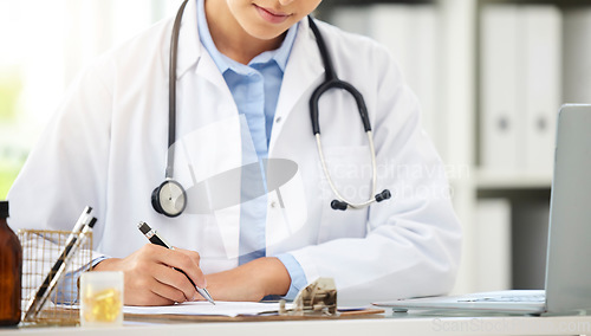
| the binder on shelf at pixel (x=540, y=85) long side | 0.35 m |
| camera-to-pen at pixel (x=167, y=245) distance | 1.38 m |
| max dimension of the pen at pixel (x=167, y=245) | 0.13 m |
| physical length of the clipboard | 0.28 m |
